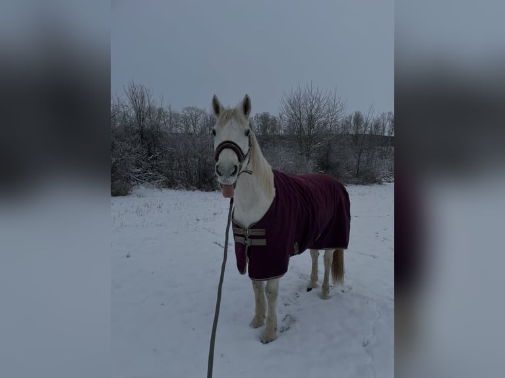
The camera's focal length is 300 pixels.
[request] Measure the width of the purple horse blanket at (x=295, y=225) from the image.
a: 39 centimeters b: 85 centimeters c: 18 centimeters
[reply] b: 85 centimeters
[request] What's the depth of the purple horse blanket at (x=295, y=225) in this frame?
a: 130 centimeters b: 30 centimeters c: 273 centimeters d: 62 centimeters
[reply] c: 273 centimeters
